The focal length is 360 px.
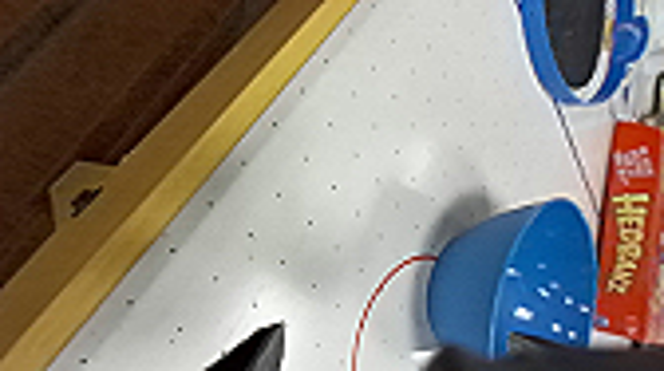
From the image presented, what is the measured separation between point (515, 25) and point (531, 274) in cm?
22.2

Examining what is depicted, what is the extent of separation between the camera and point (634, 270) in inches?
17.21

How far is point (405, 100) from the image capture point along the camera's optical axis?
0.24 m

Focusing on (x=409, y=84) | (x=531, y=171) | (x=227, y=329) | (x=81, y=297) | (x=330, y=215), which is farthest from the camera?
(x=531, y=171)

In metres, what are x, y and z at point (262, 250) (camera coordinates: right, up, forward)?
(-0.035, -0.033, 0.183)

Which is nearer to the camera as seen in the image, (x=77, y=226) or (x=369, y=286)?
(x=77, y=226)

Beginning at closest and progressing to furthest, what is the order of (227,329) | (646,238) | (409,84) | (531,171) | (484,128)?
(227,329) < (409,84) < (484,128) < (531,171) < (646,238)

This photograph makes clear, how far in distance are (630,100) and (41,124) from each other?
107.0 centimetres

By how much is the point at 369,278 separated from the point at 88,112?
81.6 cm

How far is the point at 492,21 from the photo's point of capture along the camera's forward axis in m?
0.30

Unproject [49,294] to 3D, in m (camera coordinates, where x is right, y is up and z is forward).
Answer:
(-0.102, -0.039, 0.129)

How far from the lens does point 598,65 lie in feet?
1.40

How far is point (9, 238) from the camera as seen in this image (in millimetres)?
711

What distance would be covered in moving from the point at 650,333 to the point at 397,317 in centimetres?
37.9

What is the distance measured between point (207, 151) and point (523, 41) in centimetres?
32.2

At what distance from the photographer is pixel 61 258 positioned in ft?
0.53

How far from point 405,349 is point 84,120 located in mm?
832

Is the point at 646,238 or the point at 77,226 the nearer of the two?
the point at 77,226

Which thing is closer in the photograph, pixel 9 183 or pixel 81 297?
pixel 81 297

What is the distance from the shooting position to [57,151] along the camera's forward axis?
2.473 ft

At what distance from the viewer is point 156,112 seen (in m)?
0.87

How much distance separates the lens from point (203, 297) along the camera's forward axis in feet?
0.54

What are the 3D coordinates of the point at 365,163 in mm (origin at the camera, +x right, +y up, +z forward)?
(21, 14, 223)
